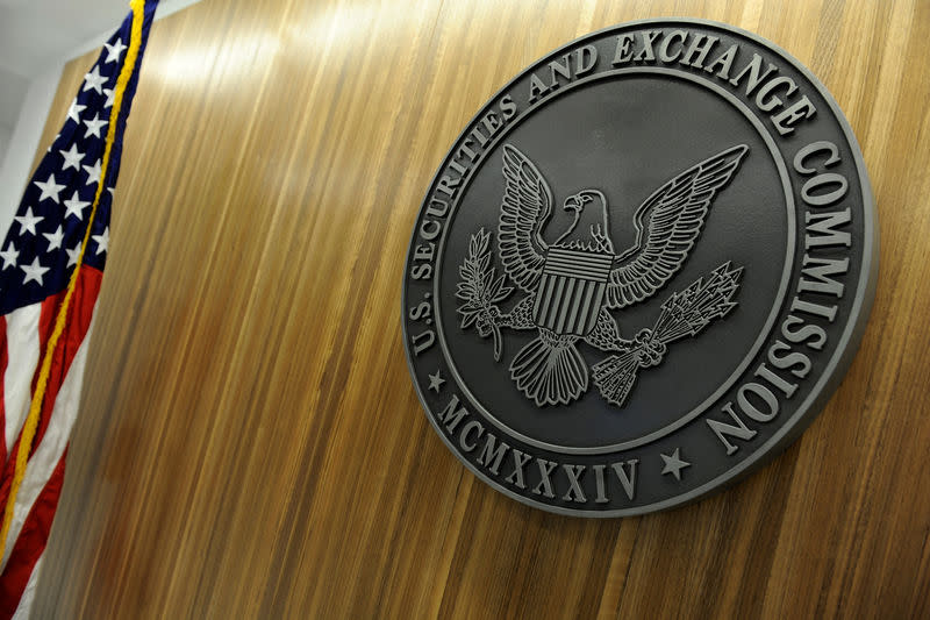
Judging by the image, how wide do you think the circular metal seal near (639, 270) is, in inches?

Looks like 34.6 inches.

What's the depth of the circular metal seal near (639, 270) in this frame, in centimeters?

195.7 centimeters from the camera.

